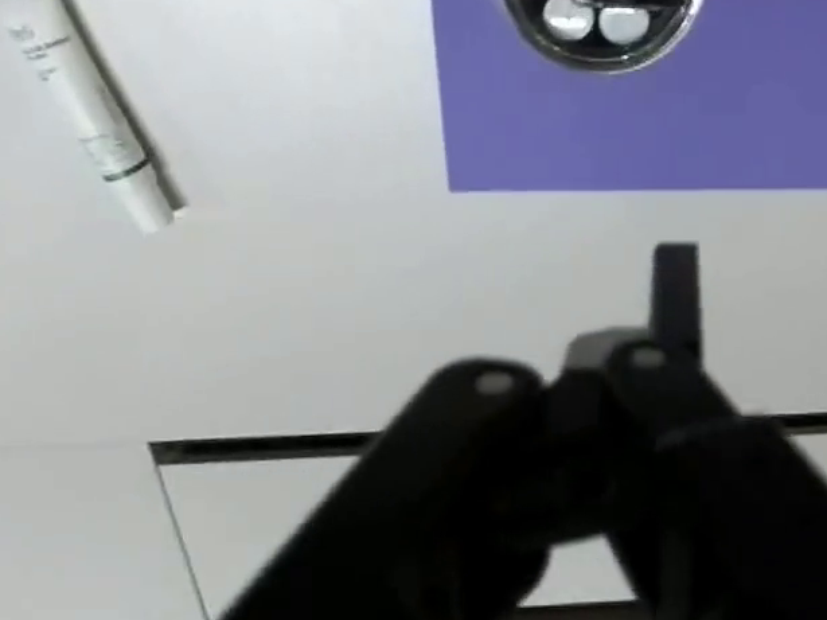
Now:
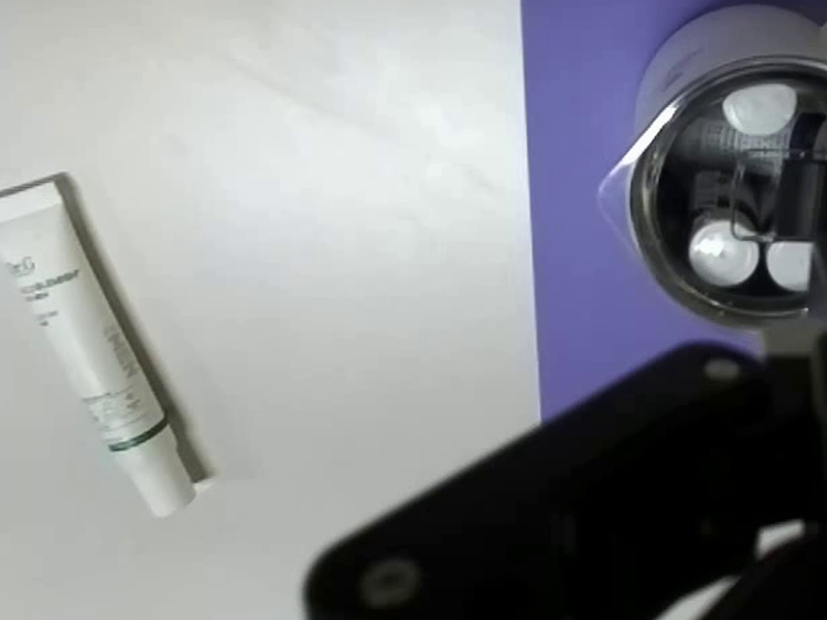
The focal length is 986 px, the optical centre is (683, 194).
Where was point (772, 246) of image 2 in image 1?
[603, 11]
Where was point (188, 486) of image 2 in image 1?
[169, 212]
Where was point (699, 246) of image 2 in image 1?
[550, 11]
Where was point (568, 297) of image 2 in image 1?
[462, 62]
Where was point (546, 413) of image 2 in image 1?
[448, 153]
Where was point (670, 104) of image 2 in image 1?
out of view
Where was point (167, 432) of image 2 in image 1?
[148, 169]
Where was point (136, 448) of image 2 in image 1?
[125, 179]
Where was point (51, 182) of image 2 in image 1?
out of view
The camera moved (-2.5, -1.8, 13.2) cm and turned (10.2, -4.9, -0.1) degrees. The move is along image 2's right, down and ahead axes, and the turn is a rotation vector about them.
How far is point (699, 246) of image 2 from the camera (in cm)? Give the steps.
In image 1: (550, 11)
Lens distortion: small
With the camera's turn undone = (550, 11) rotated by (-10.2, 4.9, 0.1) degrees = (637, 189)
Disparity in x = 637 - 699 = -62 px
Pixels from centre = 637 - 683 = -46 px
Depth = (focal length × move right - pixels from centre × move ahead) / disparity = (986 × (-2.5) - (-46) × 13.2) / (-62) = (-2465 - (-607.2)) / (-62) = -1857.8 / (-62) = 30.0 cm
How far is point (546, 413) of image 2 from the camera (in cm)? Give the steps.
In image 1: (448, 153)
Lens distortion: small
With the camera's turn undone = (448, 153) rotated by (-10.2, 4.9, 0.1) degrees = (534, 328)
Disparity in y = 328 - 413 = -85 px
Pixels from centre = 328 - 194 = 134 px
Depth = (focal length × move down - pixels from centre × move ahead) / disparity = (986 × (-1.8) - 134 × 13.2) / (-85) = (-1774.8 - 1768.8) / (-85) = -3543.6 / (-85) = 41.7 cm
